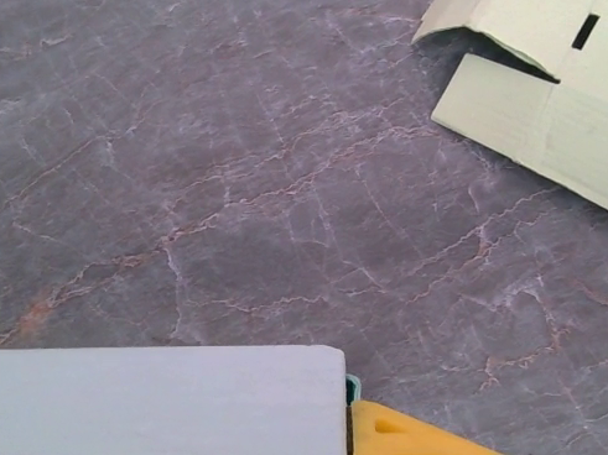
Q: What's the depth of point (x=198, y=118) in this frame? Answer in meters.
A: 0.239 meters
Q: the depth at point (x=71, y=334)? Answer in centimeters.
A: 21.1 centimeters
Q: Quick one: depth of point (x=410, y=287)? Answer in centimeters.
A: 20.4 centimeters
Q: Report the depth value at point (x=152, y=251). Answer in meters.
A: 0.220 meters
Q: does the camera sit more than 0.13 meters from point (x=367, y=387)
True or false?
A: true
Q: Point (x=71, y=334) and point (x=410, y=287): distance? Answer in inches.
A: 5.7 inches
